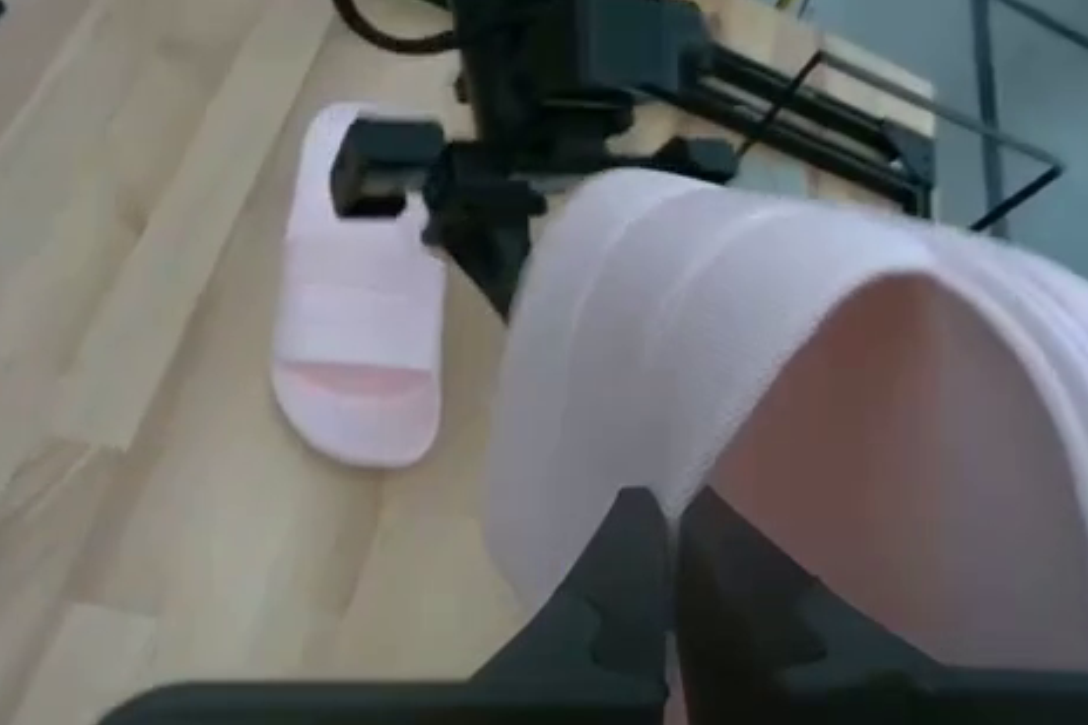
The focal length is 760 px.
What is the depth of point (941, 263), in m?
0.115
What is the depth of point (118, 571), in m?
0.402
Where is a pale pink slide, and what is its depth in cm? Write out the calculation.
Location: (355, 374)
Endpoints: (283, 282), (444, 288)
Apparent size = sqrt((444 - 283)^2 + (288 - 282)^2) = 161 px
Physical size ≈ 9.4 cm
Distance = focal length * physical size / apparent size = 760 * 9.4 / 161 = 44.4 cm
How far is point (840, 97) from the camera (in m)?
0.748
